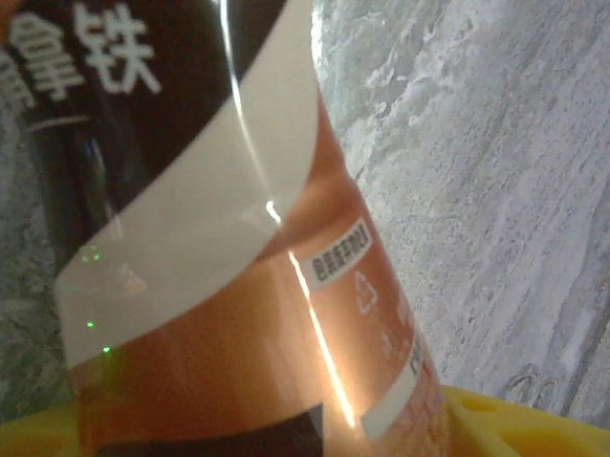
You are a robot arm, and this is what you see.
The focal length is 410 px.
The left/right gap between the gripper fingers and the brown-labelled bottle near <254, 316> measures 4 millimetres to the left.
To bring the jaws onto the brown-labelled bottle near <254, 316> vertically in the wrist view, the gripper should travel 42 millimetres up.
